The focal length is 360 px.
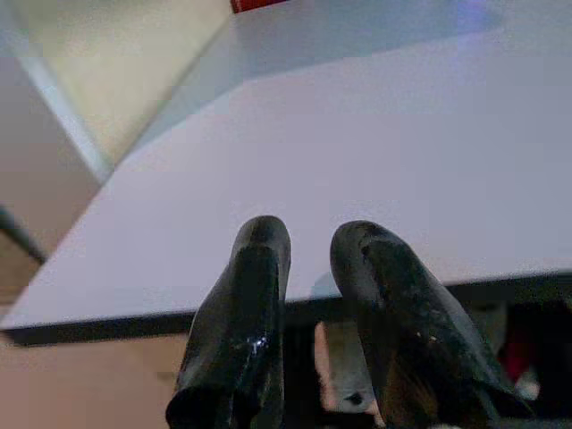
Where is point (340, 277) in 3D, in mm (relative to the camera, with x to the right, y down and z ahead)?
(13, 16, 88)

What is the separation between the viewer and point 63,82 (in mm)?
266

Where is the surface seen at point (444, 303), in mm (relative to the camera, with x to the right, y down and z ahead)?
(28, 16, 63)

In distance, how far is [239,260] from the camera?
0.239ft

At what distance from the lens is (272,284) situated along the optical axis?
68 mm

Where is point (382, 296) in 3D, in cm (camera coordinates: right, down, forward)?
(1.7, 1.6, 6.6)

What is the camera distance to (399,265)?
69 mm

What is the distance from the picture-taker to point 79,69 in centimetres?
28.3

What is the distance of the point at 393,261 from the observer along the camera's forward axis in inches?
2.79

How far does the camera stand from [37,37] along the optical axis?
9.99 inches

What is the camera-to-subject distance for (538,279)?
0.423 ft

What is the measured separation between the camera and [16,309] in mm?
183
